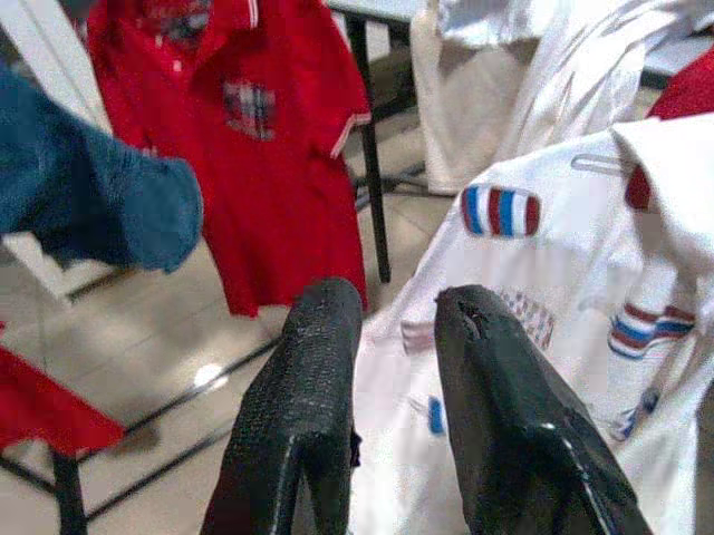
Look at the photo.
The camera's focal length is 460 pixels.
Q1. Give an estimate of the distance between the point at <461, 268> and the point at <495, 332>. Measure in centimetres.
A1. 28.5

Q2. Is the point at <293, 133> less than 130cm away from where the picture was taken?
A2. yes

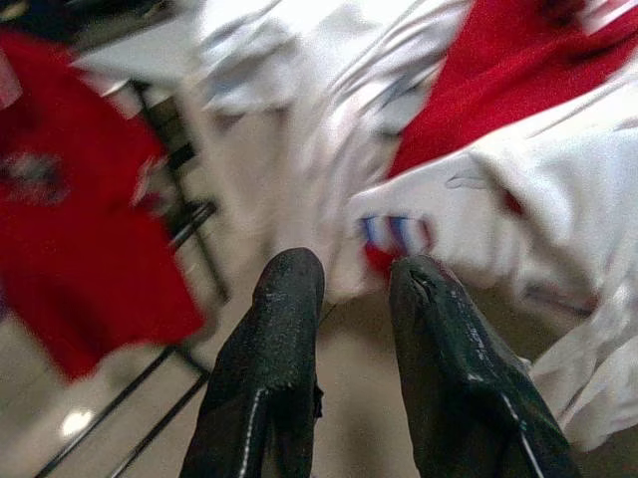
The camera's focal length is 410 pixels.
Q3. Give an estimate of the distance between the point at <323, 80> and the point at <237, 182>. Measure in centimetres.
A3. 24.8

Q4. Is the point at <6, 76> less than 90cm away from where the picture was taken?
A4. yes

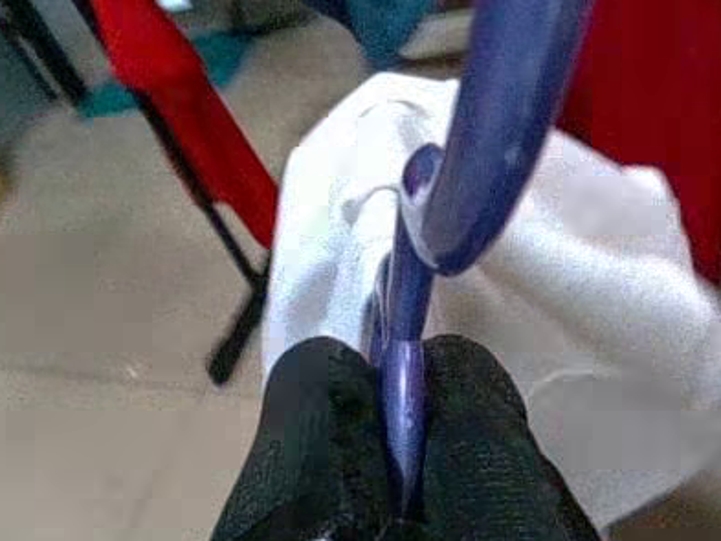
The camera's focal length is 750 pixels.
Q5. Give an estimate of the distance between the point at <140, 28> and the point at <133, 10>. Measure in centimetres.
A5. 1.9

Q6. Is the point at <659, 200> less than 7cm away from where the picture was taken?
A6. no

